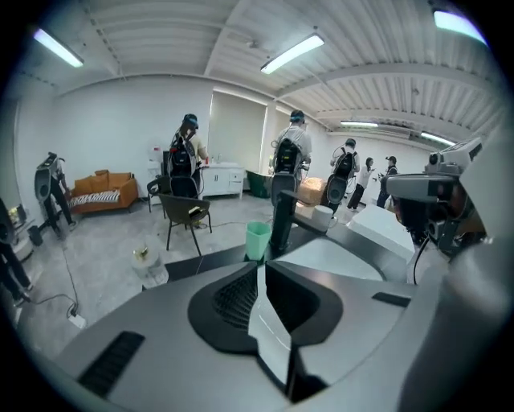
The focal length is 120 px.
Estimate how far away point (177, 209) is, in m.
1.006
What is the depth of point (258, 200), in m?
2.943
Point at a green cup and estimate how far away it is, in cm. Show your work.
Location: (257, 241)
Edges: (246, 240), (268, 241)
Span in pixels = √((268 − 246)² + (241 − 240)²) = 22 px
True span ≈ 5.7 cm
Distance = focal length × true span / span in pixels = 120 × 5.7 / 22 = 31.1 cm
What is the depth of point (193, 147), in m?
1.232
